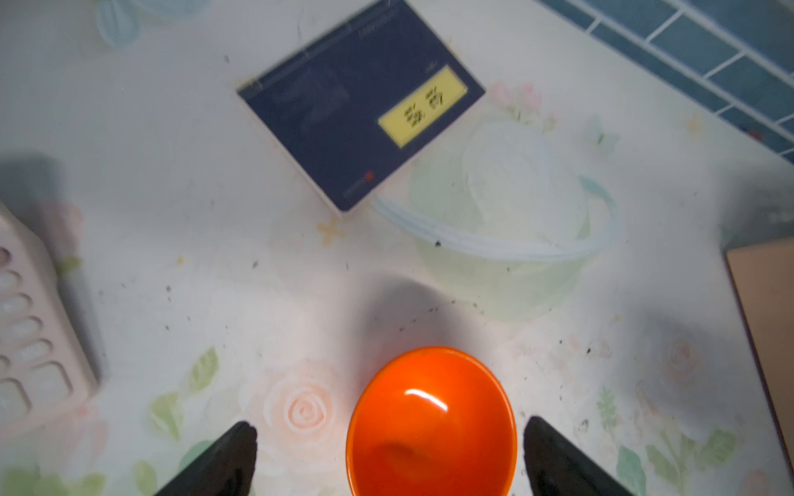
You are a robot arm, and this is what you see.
Forward distance along the approach axis, fingertips to the glossy orange bowl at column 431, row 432, in cm? No need to be exact. Don't use digits.
seven centimetres
What two moves in the plane perpendicular to the gripper's axis would put the TCP in line with the dark blue book, in cm? No need to be exact. Don't use digits.
left: two centimetres, up: ten centimetres
Find the left/right offset of the glossy orange bowl relative to the tips of the gripper. Give it in cm. No need to be exact. Don't use digits.
right: three centimetres
What distance is the dark blue book from the camera at, in cm? No need to be exact. Don't use digits.
twenty-five centimetres
In the image seen by the wrist camera, must the arm shift upward or downward to aim at the glossy orange bowl?
down
